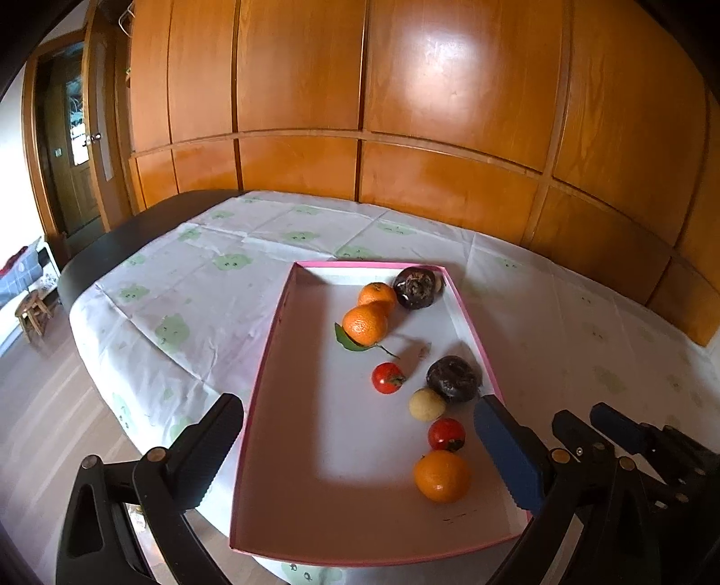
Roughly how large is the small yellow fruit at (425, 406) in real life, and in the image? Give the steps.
Real span ~ 2.4 cm
Edges: (416, 419), (436, 393)
Apparent span = sqrt((436 - 416)**2 + (419 - 393)**2) = 33 px
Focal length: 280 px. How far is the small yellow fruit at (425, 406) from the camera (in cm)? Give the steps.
Distance = focal length * real span / apparent span = 280 * 2.4 / 33 = 20.4 cm
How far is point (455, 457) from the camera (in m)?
0.15
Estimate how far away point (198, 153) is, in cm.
67.1
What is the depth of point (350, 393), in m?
0.22
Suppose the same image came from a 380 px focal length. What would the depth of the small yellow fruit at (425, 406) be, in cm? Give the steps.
Distance = focal length * real span / apparent span = 380 * 2.4 / 33 = 27.6 cm
